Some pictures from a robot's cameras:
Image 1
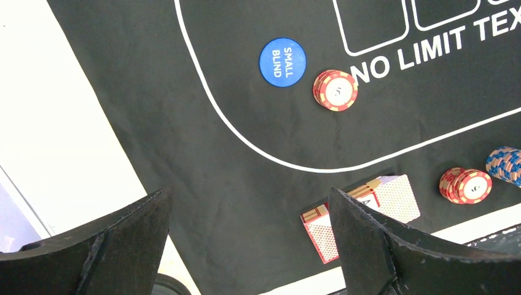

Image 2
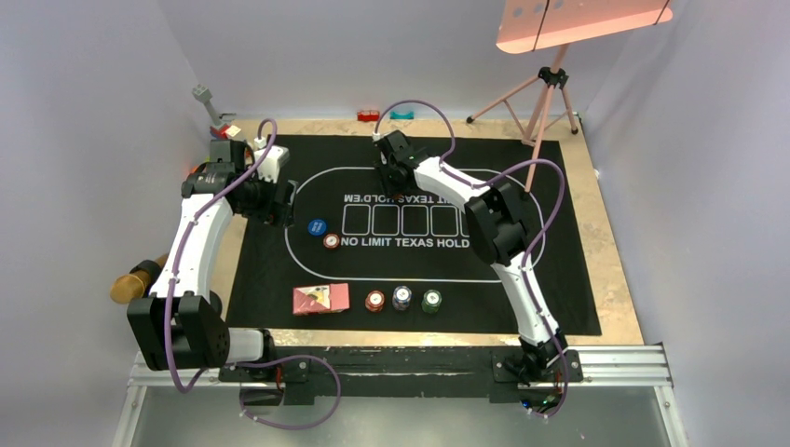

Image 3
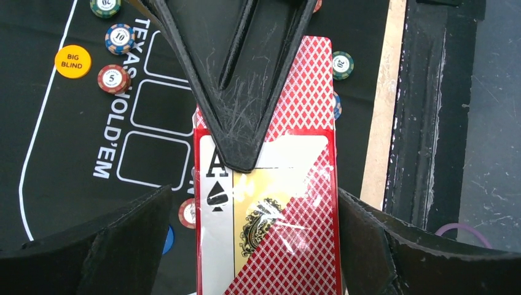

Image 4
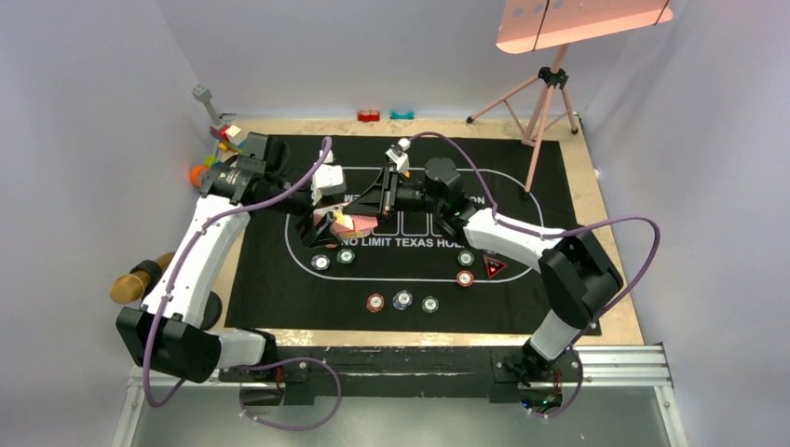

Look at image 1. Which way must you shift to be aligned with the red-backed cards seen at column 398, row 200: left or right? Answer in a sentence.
To center on the red-backed cards seen at column 398, row 200, the arm must translate right.
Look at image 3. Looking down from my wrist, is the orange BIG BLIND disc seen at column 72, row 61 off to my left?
Yep
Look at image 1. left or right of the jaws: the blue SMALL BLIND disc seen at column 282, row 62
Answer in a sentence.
Relative to the gripper, the blue SMALL BLIND disc seen at column 282, row 62 is on the right.
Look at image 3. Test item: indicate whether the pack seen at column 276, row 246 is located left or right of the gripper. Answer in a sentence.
Relative to my fingers, the pack seen at column 276, row 246 is on my right.
